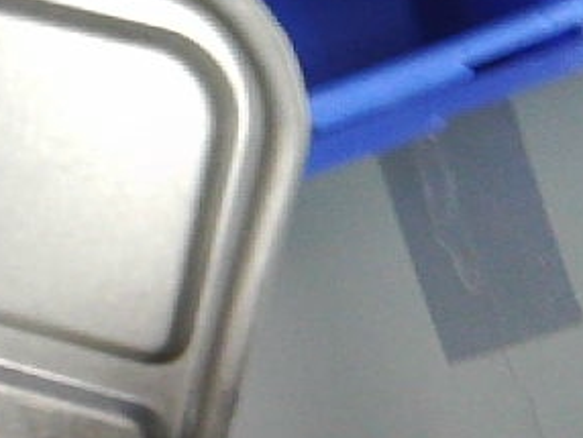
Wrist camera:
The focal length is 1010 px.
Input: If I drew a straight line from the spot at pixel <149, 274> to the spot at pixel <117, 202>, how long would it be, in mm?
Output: About 9 millimetres
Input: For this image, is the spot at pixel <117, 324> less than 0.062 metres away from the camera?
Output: No
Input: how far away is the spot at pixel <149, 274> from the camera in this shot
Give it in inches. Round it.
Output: About 5 inches
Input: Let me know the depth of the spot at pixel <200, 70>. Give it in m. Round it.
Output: About 0.11 metres
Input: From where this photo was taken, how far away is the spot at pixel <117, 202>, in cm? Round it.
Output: About 12 centimetres
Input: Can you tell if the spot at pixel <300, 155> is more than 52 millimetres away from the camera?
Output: Yes
